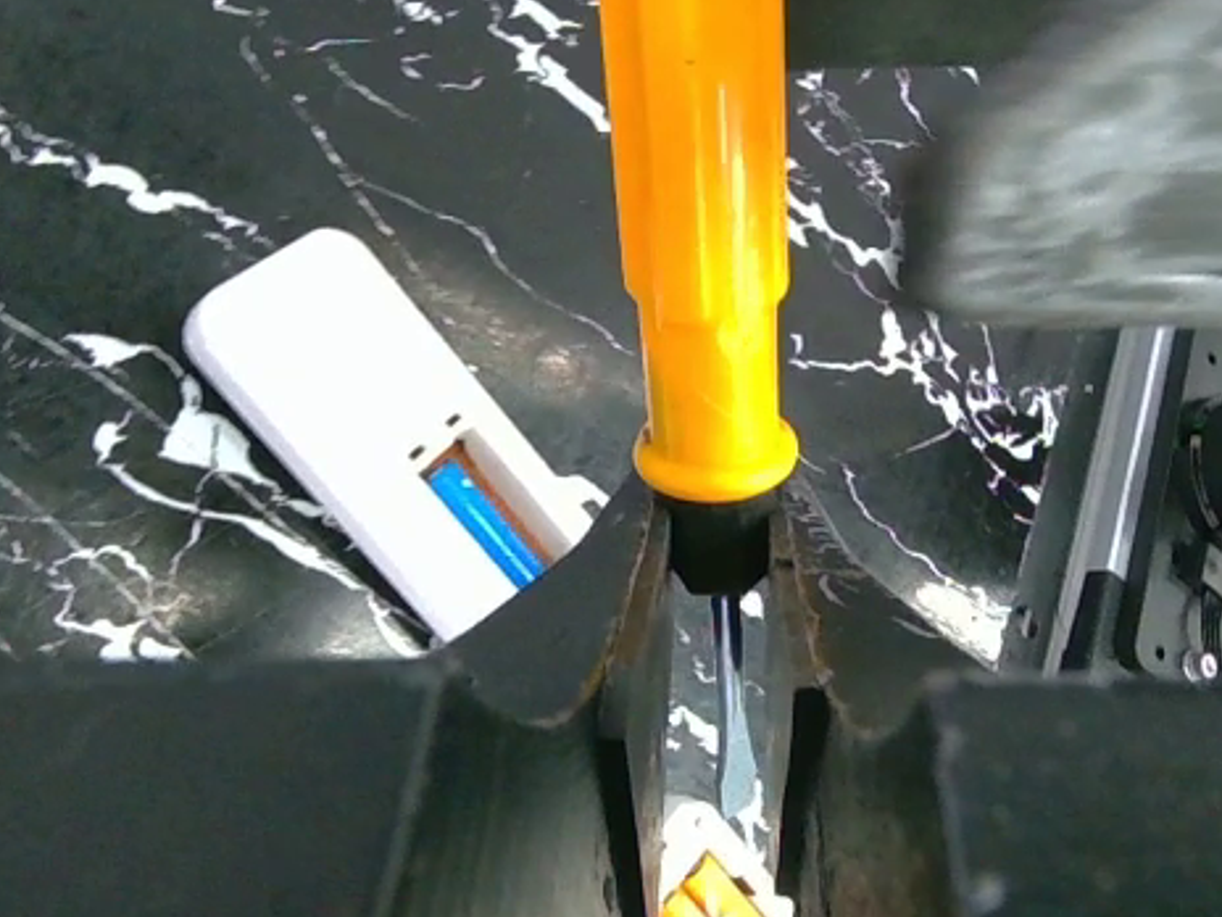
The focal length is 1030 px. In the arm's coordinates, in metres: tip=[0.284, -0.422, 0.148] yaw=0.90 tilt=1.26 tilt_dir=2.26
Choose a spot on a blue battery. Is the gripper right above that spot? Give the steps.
Blue battery: pixel (454, 486)
Where the gripper would land: (454, 572)
Offset right in the image ≈ -0.004 m
Offset up in the image ≈ 0.019 m
Image right, in the arm's axes = (cos(yaw), sin(yaw)) = (cos(0.90), sin(0.90)) = (0.622, 0.783)
Image up, in the arm's axes = (-sin(yaw), cos(yaw)) = (-0.783, 0.622)
Move = offset right * image right + offset up * image up = -0.004 * (0.622, 0.783) + 0.019 * (-0.783, 0.622) = (-0.017, 0.009) m
Target = tip + move = (0.284, -0.422) + (-0.017, 0.009) = (0.267, -0.413) m
Length of the move = sqrt((-0.017)^2 + 0.009^2) = 0.019 m
Lined up (within 0.02 m)? 0.019 < 0.02, so yes
